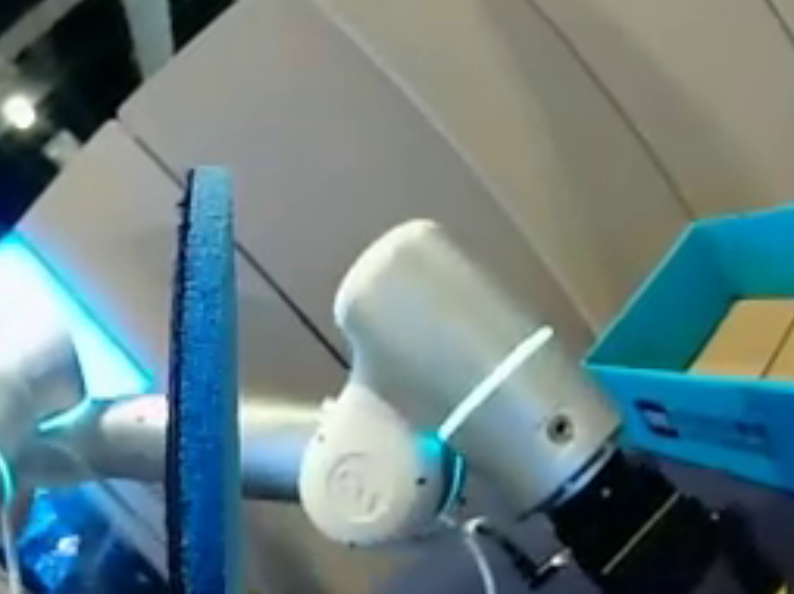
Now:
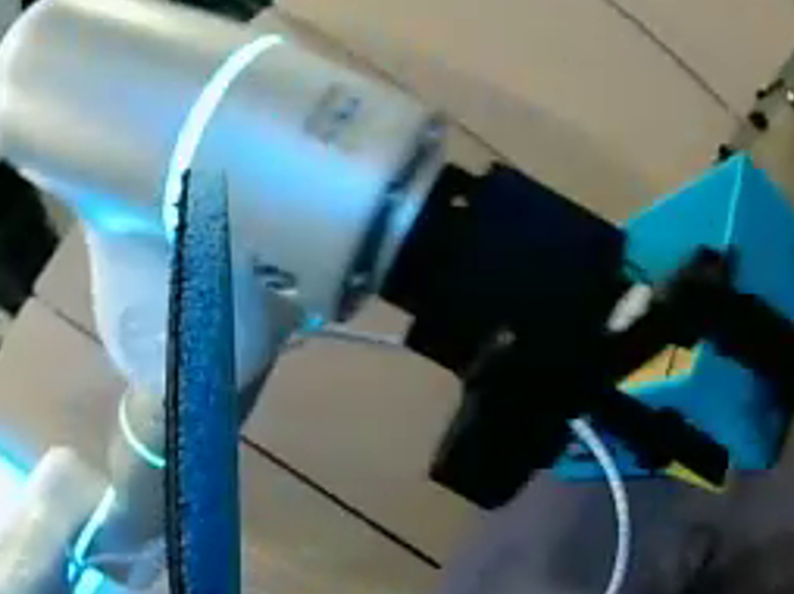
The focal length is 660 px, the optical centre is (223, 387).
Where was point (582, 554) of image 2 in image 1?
hidden
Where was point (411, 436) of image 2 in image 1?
hidden
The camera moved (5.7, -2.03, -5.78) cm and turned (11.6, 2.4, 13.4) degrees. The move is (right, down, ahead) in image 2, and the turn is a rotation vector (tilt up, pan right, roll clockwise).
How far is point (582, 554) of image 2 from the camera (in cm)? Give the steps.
Same point in image 1: hidden, so can't triangulate
Estimated depth ≈ 66.6 cm
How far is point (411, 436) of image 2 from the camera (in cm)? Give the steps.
Same point in image 1: hidden, so can't triangulate
Estimated depth ≈ 197.8 cm
